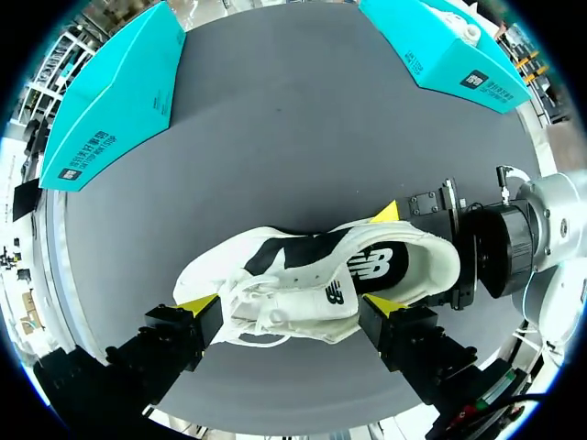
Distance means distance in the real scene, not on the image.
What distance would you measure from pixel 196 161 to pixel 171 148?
0.059 metres

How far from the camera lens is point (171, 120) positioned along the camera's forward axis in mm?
233

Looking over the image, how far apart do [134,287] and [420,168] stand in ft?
1.614

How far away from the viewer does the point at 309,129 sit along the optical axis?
226 millimetres

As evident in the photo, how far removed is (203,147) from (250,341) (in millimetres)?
278

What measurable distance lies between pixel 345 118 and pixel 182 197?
0.243 metres

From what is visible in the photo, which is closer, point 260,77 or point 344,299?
point 344,299

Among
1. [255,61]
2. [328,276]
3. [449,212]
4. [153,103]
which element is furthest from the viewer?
[255,61]

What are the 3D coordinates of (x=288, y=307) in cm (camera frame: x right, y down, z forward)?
(-0.3, 6.6, 14.6)

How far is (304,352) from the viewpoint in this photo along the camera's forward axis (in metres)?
0.230

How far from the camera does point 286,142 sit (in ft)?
0.746

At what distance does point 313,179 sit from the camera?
0.227 metres

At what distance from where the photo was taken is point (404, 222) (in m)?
0.164

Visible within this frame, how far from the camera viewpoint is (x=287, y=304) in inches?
5.75

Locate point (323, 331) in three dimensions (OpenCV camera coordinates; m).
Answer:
(0.024, 0.080, 0.129)

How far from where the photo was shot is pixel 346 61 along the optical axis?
220 mm

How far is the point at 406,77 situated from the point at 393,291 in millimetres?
337

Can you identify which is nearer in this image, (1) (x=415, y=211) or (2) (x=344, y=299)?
(2) (x=344, y=299)

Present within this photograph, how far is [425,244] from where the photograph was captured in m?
0.133

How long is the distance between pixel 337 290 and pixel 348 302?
0.013 meters

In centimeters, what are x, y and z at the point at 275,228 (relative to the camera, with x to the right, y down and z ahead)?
(-1.9, 0.5, 22.9)

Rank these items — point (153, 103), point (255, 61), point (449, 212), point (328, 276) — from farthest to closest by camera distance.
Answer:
point (255, 61) > point (153, 103) > point (449, 212) > point (328, 276)

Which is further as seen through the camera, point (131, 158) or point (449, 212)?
point (131, 158)
